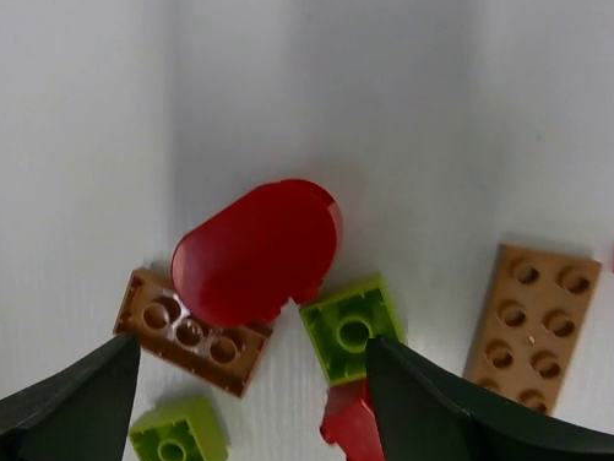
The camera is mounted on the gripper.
> how much further does the gripper need to advance to be level with the square yellow-green brick at pixel (353, 315)
A. 0.4 in B. 1.8 in C. 3.6 in D. 0.9 in
D
> Looking at this frame, how far are the fingertips from the large red lego at pixel (260, 254)?
A. 1.3 in B. 2.9 in
A
> Give the horizontal offset in the image from the fingertips to the square yellow-green brick at pixel (353, 315).
A. left by 1.4 in B. right by 1.4 in
B
